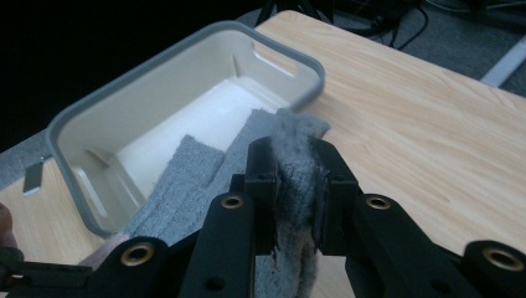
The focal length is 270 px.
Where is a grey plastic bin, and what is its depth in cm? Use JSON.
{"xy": [190, 93], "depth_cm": 39.3}
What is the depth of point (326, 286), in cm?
24.2
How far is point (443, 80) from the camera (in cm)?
36.8
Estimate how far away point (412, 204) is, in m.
0.27
